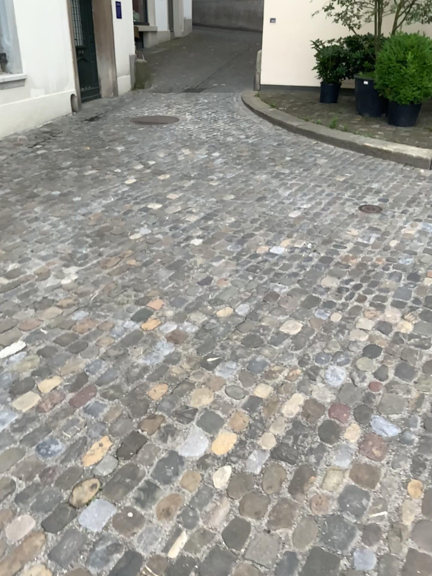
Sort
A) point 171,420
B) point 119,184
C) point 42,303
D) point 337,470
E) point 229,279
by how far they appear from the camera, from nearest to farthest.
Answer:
point 337,470
point 171,420
point 42,303
point 229,279
point 119,184

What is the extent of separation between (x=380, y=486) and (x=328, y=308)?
3.67 ft

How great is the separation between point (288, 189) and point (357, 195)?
0.60 metres

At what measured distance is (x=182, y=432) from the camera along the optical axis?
1.83 meters

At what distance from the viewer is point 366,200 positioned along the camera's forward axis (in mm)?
4062

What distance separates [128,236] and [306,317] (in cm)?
148

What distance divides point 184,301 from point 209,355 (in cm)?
48

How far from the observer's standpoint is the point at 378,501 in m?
1.57

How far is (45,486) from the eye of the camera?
162cm

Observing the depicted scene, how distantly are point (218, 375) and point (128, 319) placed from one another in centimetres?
62

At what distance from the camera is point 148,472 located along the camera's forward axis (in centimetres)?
167

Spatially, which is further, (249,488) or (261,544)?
(249,488)

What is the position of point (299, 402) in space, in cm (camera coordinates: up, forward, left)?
(-50, 197, -34)

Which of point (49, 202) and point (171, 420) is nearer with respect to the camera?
point (171, 420)

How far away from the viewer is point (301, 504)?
156cm

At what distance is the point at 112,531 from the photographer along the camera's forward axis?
149 centimetres

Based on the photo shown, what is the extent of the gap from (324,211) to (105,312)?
6.78 feet

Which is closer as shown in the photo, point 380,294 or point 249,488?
point 249,488

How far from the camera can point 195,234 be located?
3.43 meters

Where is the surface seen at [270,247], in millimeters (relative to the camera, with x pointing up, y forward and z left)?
(230, 3240, -369)

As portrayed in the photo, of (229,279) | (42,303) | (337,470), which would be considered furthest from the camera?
(229,279)

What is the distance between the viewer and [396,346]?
2.31 metres

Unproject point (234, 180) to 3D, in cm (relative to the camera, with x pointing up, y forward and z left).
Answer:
(95, 450, -18)
